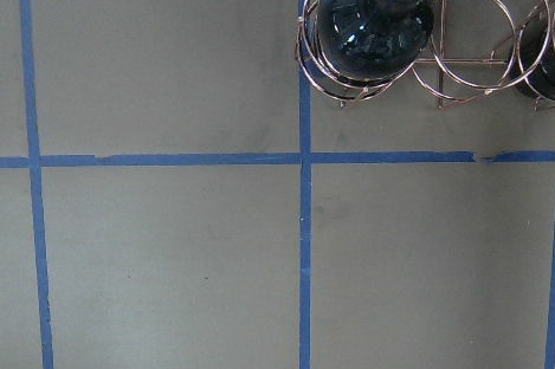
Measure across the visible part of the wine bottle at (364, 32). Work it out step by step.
Physical size ≈ 6.6 cm
Edges: (318, 32), (430, 32)
Size in pixels = 430 - 318 = 112 px
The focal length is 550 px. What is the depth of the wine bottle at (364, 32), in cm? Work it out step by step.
Depth = focal length * physical size / size in pixels = 550 * 6.6 / 112 = 32.4 cm
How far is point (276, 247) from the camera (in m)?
0.51
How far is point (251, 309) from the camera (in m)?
0.52
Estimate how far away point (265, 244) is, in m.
0.51
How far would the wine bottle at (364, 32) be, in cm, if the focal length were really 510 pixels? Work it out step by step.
Depth = focal length * physical size / size in pixels = 510 * 6.6 / 112 = 30.1 cm
